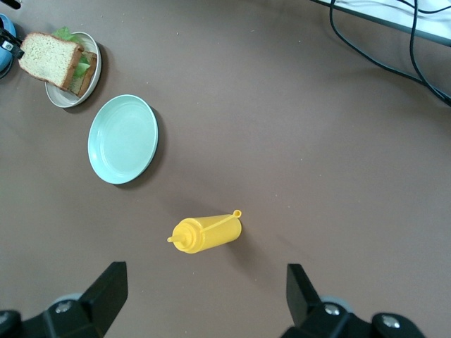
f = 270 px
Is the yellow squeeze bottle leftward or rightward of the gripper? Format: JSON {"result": "left"}
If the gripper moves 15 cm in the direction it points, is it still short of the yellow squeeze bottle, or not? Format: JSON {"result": true}
